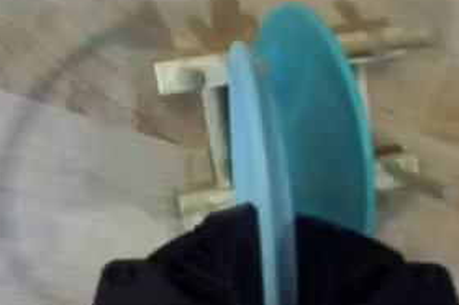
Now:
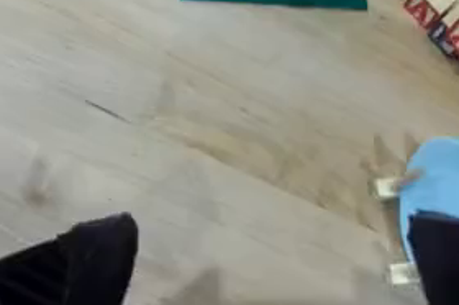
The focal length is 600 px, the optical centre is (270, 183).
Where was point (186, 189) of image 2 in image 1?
out of view
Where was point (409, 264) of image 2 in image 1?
[220, 196]
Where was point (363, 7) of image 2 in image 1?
out of view
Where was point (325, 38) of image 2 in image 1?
out of view
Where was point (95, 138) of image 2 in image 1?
out of view
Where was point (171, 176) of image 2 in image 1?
out of view
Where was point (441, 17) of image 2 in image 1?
out of view
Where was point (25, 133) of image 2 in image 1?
out of view
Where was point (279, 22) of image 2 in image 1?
out of view
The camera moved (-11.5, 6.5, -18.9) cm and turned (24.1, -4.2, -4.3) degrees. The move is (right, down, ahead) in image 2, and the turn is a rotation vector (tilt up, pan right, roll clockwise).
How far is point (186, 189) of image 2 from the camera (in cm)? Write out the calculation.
Same point in image 1: out of view, so can't triangulate
Depth by eye ~ 46.5 cm
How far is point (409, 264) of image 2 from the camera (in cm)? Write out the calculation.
Same point in image 1: (220, 196)
Lens distortion: small
Without the rotation = (220, 196) rotated by (-24.1, 4.2, 4.3) degrees = (251, 464)
Shift in y = 464 - 264 = 200 px
Pixels from centre = 464 - 183 = 281 px
Depth = (focal length * move down - pixels from centre * move ahead) / shift = (600 * 6.5 - 281 * (-18.9)) / 200 = (3900 - (-5310.9)) / 200 = 9210.9 / 200 = 46.1 cm
